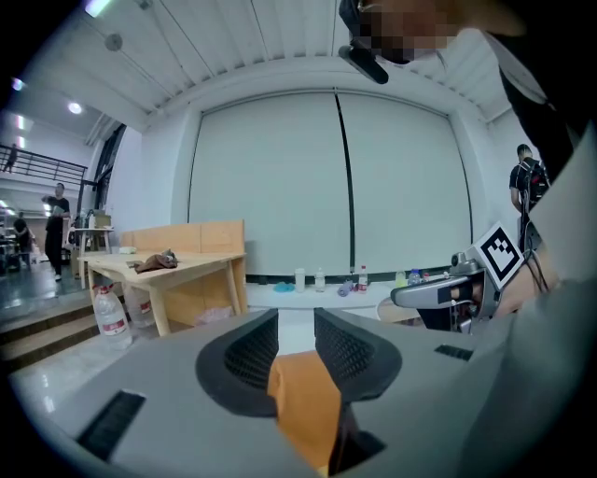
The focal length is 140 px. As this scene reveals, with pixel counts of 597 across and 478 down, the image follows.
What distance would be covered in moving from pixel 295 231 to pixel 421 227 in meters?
1.266

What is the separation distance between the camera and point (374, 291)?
1.046m

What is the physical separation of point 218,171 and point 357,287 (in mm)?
1787

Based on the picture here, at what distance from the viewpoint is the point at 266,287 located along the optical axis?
126.1 cm

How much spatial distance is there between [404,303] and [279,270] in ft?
3.896

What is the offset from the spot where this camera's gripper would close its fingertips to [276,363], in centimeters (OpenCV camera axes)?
(-5.6, 26.8, 18.3)

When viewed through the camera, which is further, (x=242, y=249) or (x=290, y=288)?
(x=290, y=288)

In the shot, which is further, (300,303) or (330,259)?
(330,259)

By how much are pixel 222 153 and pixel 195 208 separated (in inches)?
27.08

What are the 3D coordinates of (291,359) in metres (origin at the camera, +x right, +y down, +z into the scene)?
(-0.010, 0.323, 0.310)

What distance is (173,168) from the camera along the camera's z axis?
1.132m

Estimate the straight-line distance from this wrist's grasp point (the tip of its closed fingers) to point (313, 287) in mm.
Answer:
1199

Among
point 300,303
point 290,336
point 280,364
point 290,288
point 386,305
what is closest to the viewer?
point 280,364

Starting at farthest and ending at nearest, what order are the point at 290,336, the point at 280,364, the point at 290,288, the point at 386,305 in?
the point at 290,288
the point at 386,305
the point at 290,336
the point at 280,364

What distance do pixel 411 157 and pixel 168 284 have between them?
2147 mm

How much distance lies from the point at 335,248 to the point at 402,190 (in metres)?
0.891

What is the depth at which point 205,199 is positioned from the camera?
134.8 cm

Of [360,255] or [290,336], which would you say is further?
[360,255]

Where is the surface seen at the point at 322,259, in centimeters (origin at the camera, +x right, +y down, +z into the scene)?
(24.3, 17.1, 123.8)

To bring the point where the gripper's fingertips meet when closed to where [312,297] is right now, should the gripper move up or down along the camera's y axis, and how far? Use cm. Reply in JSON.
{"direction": "down", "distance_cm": 39.6}

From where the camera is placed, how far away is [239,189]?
4.269ft

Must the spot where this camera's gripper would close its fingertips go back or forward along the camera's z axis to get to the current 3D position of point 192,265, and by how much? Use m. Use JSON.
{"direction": "forward", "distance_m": 0.396}

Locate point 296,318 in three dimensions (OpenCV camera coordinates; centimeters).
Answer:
(0.8, 64.4, 105.6)

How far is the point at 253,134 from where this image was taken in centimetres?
127.0

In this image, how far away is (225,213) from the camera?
132.4cm

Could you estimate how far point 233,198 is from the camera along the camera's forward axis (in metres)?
1.310

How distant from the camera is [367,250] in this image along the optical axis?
119.1 centimetres
